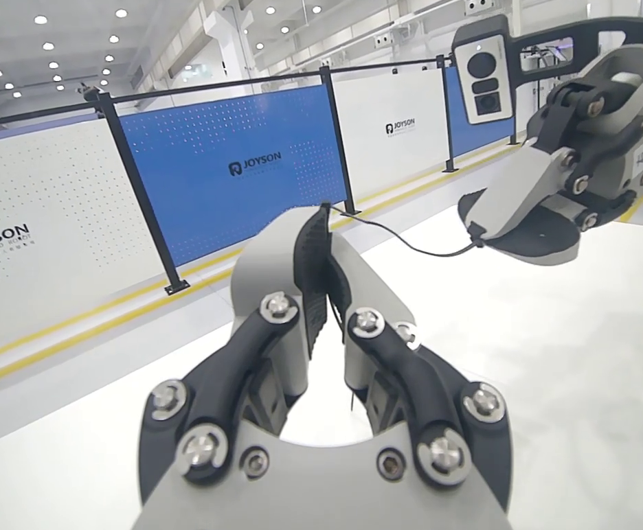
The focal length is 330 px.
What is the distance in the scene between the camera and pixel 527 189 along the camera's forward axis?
0.470ft

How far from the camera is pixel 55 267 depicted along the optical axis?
1.751 meters

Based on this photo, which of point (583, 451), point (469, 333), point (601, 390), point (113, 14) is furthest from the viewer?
point (113, 14)

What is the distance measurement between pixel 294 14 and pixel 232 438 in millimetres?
6633

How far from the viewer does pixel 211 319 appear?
5.500 ft

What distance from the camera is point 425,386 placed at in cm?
7.5

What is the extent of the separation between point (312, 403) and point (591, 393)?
244mm

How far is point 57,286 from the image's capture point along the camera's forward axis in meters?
1.779

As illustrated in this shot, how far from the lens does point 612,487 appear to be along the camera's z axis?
210 millimetres

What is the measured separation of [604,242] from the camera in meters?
0.472

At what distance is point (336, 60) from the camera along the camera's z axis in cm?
549.0

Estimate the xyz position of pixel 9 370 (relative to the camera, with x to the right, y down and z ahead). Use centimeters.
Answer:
(-153.9, 52.7, 157.3)

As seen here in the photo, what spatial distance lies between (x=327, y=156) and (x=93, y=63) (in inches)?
223.45

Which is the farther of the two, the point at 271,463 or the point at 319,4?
the point at 319,4

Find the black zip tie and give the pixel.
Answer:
[415,248]

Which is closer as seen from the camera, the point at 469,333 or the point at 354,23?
the point at 469,333

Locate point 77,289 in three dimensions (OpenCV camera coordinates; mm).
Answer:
(-1395, 144, 1837)

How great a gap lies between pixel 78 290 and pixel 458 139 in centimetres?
351.6
